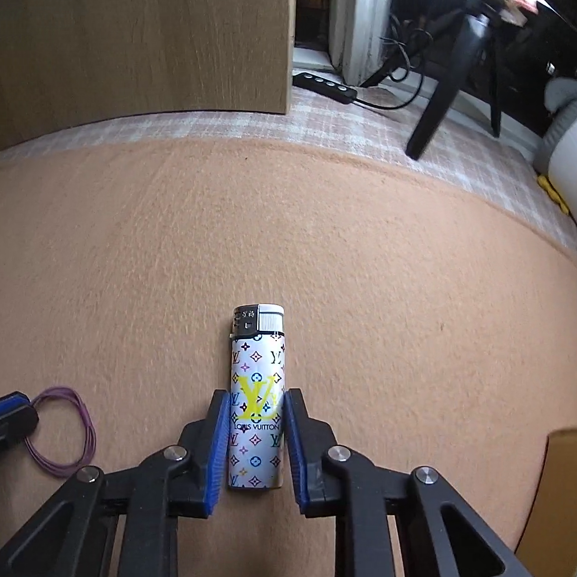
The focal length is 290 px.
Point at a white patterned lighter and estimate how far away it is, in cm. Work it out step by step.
Pixel: (257, 402)
Opposite edges: (231, 396), (283, 397)
Size in pixels = √((283 - 231)² + (397 - 396)²) = 52 px
Actual size ≈ 2.1 cm
Depth = focal length × actual size / size in pixels = 290 × 2.1 / 52 = 11.7 cm
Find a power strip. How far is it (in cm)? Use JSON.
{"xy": [325, 85], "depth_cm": 21.1}
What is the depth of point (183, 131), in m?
0.20
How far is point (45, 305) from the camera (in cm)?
15.5
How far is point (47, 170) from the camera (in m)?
0.21
